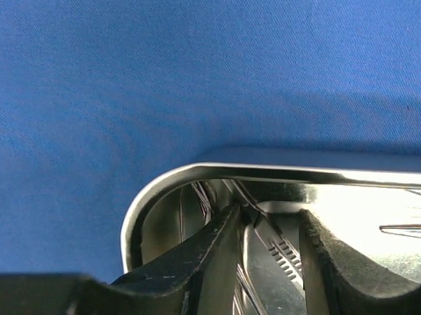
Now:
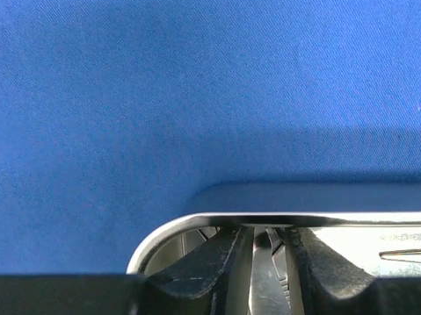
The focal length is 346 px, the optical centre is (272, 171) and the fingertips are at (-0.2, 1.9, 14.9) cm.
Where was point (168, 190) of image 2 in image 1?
[170, 149]
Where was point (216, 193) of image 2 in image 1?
[220, 151]
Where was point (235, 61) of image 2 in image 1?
[247, 18]
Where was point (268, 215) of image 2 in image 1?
[271, 168]
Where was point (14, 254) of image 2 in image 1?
[8, 207]
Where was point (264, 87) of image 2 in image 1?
[274, 46]
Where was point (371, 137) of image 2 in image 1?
[380, 106]
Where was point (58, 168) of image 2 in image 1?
[58, 120]
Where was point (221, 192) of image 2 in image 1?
[224, 150]
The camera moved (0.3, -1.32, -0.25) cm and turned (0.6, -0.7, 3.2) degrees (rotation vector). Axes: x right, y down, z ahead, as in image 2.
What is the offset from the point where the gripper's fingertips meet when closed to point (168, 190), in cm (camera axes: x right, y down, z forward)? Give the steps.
In image 1: (170, 149)
Lens distortion: small
Corrected for the turn = (170, 149) rotated by (-0.6, 0.7, -3.2) degrees = (174, 158)
Shift in y = 158 − 190 = -32 px
Pixels from centre = 158 − 171 = -13 px
Depth = (focal length × move down − pixels from centre × move ahead) / shift = (346 × (-1.32) − (-13) × (-0.25)) / (-32) = (-456.72 − 3.25) / (-32) = -459.97 / (-32) = 14.4 cm
Right of the camera = (x − centre x) × depth / focal length = (168 − 272) × 14.4 / 346 = -4.3 cm
Down from the camera = (y − centre y) × depth / focal length = (190 − 171) × 14.4 / 346 = 0.8 cm
Offset = (right, down, depth) − fingertips = (-4.3, 0.8, 14.4) − (-0.2, 1.9, 14.9) = (-4.1, -1.1, -0.5) cm
Between the fingers? maybe
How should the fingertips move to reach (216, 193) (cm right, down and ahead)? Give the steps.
In image 1: (220, 151)
Lens distortion: small
Corrected for the turn = (220, 151) rotated by (-0.6, 0.7, -3.2) degrees = (223, 157)
Shift in y = 157 − 193 = -36 px
Pixels from centre = 157 − 171 = -14 px
Depth = (focal length × move down − pixels from centre × move ahead) / shift = (346 × (-1.32) − (-14) × (-0.25)) / (-36) = (-456.72 − 3.5) / (-36) = -460.22 / (-36) = 12.8 cm
Right of the camera = (x − centre x) × depth / focal length = (216 − 272) × 12.8 / 346 = -2.1 cm
Down from the camera = (y − centre y) × depth / focal length = (193 − 171) × 12.8 / 346 = 0.8 cm
Offset = (right, down, depth) − fingertips = (-2.1, 0.8, 12.8) − (-0.2, 1.9, 14.9) = (-1.9, -1.1, -2.1) cm
Between the fingers? no
